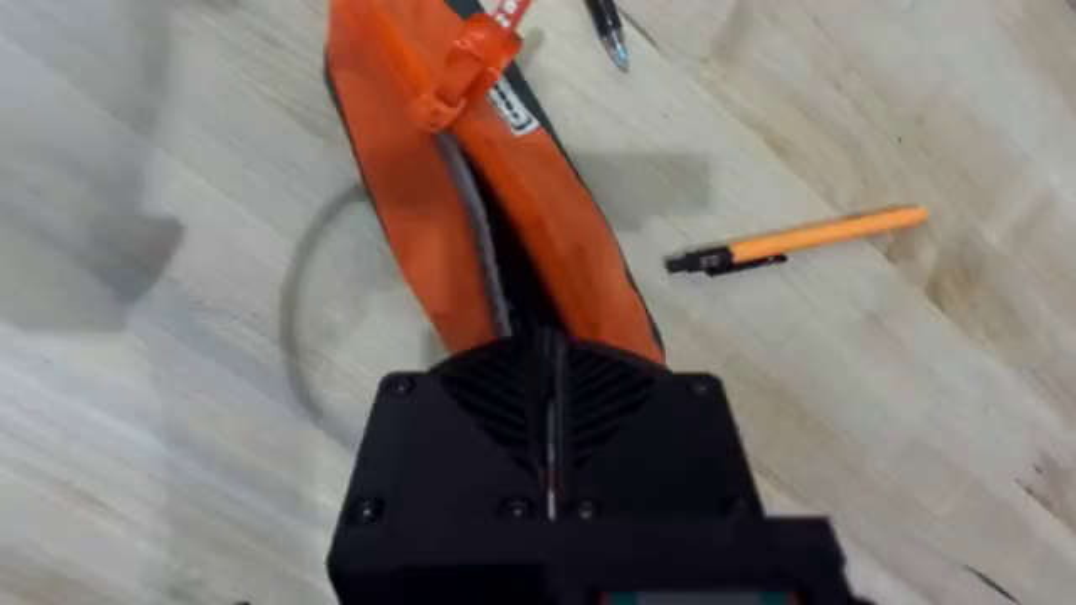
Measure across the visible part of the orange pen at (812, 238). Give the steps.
Real size ≈ 14.4 cm
Edge pixels: (670, 271), (926, 213)
Size in the image = √((926 - 670)² + (271 - 213)²) = 262 px
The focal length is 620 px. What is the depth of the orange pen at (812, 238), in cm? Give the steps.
Depth = focal length · real size / size in the image = 620 · 14.4 / 262 = 34.1 cm
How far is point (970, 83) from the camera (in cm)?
32.7
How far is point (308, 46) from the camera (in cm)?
27.3
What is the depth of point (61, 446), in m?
0.286
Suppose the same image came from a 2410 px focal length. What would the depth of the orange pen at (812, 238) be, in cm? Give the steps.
Depth = focal length · real size / size in the image = 2410 · 14.4 / 262 = 132.5 cm
